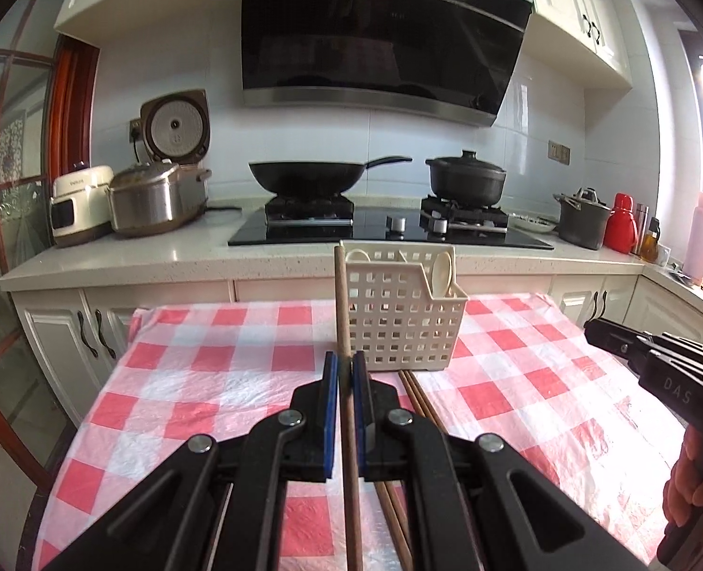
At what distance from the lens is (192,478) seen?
47 millimetres

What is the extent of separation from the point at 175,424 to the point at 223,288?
29.5 centimetres

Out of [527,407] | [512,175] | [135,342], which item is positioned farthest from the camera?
[512,175]

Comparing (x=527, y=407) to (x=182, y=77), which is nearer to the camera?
(x=527, y=407)

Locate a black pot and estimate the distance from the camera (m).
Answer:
[465, 177], 0.708 m

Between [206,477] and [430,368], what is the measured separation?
34.7 cm

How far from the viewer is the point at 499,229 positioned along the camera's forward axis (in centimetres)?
77.2

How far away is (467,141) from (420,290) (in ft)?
3.325

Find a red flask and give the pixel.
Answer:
(620, 229)

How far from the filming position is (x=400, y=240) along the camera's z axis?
1.935 feet

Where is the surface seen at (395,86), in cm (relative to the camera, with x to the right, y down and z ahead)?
(14.9, -65.9, 80.0)

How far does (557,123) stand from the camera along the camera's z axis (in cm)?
102.5

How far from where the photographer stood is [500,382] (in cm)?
33.9

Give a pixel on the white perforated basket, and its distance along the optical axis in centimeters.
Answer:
(404, 329), 33.3 centimeters

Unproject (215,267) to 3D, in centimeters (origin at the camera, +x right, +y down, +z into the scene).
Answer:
(-23.4, -3.1, 46.7)

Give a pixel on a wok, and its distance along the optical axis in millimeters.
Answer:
[309, 174], 630 millimeters

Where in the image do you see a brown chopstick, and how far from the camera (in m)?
[342, 304], 0.166 m

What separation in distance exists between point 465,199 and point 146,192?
84.1 centimetres

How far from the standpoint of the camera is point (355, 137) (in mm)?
968

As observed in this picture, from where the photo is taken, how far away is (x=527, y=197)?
46.14 inches

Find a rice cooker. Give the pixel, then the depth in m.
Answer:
[157,200], 0.599 m

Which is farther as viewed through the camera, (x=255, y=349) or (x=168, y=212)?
(x=168, y=212)

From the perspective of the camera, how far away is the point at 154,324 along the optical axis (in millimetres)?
425
